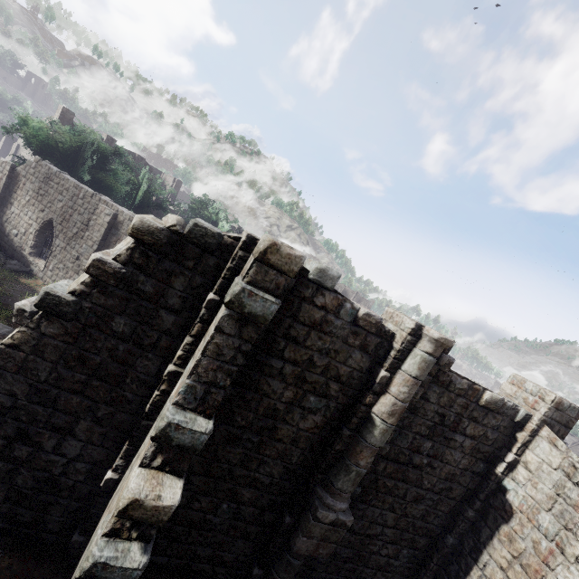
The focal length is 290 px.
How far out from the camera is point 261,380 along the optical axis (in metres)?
6.53

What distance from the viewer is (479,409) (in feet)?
25.8

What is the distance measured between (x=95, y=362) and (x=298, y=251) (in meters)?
4.60

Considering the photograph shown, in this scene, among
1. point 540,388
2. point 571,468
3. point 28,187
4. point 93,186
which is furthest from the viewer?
point 93,186

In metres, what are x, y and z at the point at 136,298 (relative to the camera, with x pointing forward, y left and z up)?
(5.65, 2.99, -0.19)

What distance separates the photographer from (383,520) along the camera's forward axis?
8.09 metres

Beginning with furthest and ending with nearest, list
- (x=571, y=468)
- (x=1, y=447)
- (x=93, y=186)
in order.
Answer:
(x=93, y=186), (x=571, y=468), (x=1, y=447)

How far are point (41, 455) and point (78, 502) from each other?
54.5 inches

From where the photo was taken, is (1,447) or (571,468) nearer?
(1,447)

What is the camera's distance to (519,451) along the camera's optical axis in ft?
26.4

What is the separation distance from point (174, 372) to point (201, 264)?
2214 millimetres

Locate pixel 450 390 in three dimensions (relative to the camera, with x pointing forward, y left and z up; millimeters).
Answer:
(7566, -4221, -2636)

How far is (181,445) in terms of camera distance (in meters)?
4.74

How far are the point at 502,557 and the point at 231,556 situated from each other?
22.8 feet

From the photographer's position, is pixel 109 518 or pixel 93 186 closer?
pixel 109 518

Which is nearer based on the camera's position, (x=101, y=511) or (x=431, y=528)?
(x=101, y=511)

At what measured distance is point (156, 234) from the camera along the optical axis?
17.6 feet

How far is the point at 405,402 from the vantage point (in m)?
6.66

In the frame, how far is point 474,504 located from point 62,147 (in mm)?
36119

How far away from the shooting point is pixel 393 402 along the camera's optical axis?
6.66m

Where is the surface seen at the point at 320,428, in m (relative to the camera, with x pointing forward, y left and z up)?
(7.09, -0.76, -3.40)

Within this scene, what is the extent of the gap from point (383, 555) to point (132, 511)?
7843 mm

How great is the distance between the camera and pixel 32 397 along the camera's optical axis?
5664 mm
